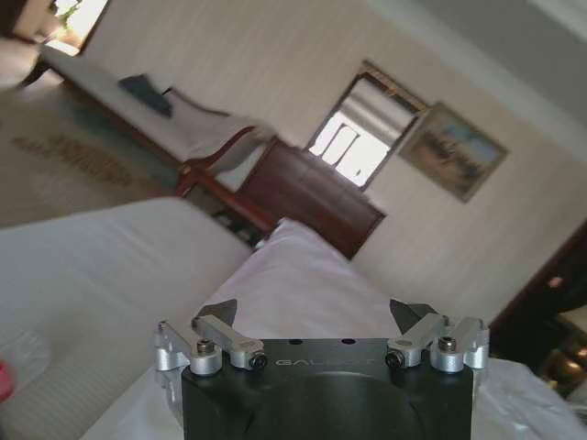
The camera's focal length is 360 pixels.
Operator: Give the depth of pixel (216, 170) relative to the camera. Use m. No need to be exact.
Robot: 3.0m
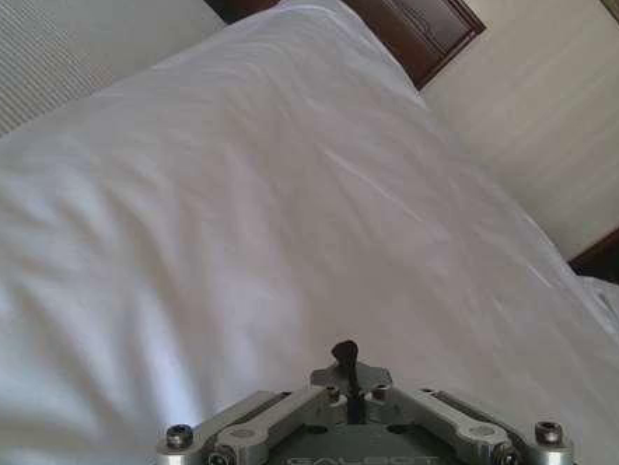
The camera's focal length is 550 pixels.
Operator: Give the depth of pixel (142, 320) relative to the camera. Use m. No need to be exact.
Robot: 0.2m
